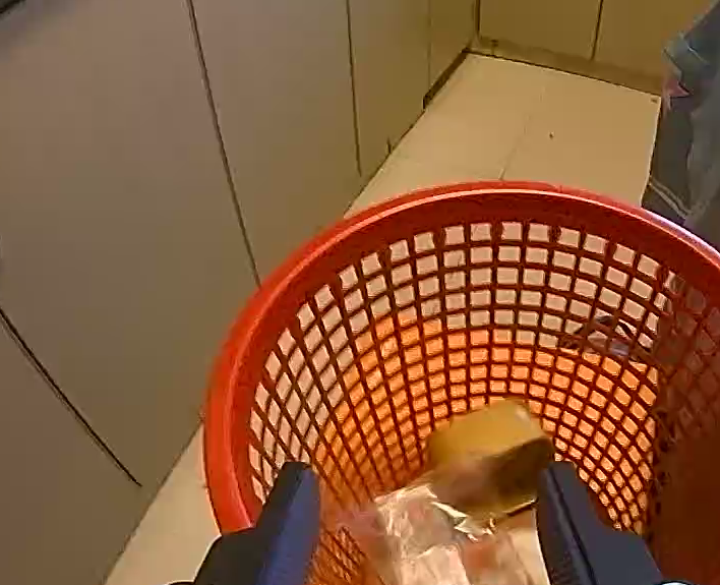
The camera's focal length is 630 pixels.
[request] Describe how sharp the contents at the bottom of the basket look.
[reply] Somewhat blurry
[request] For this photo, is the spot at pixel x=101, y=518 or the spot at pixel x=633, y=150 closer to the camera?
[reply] the spot at pixel x=101, y=518
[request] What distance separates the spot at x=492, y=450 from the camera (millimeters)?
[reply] 301 mm
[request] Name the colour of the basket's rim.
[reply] Red
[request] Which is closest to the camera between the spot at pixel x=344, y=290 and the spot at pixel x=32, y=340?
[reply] the spot at pixel x=344, y=290
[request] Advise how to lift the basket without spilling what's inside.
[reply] Grip the rim and keep it upright.
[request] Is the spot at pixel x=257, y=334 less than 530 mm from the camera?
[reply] yes
